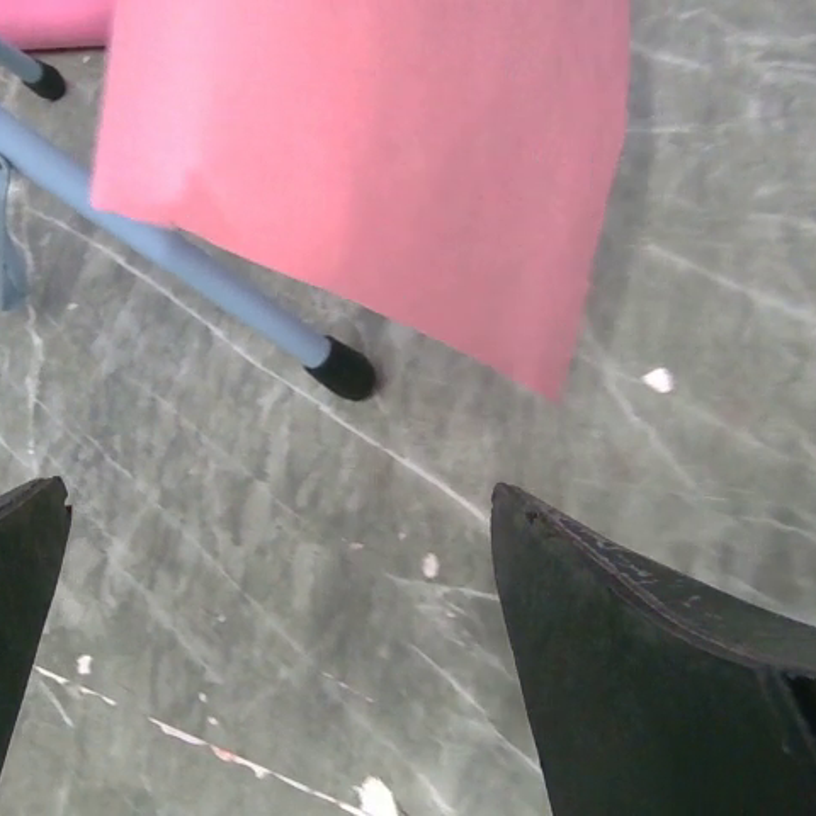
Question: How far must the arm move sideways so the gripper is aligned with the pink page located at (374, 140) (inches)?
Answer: 0.8 to the right

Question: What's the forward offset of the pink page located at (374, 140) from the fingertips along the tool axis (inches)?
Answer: 3.0

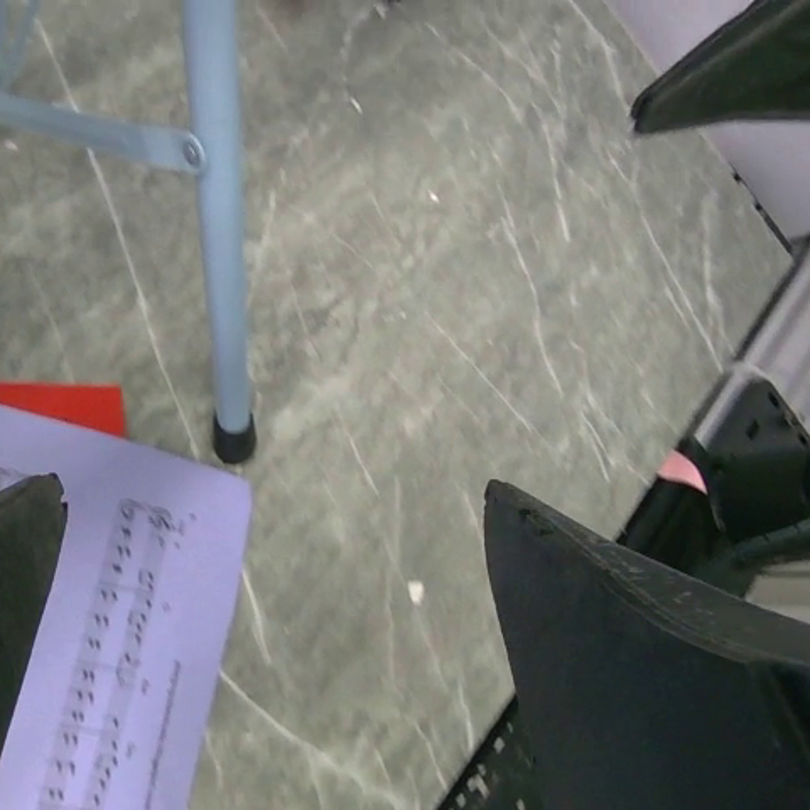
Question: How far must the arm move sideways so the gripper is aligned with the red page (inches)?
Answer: 3.3 to the left

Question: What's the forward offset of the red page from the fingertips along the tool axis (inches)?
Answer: 4.4

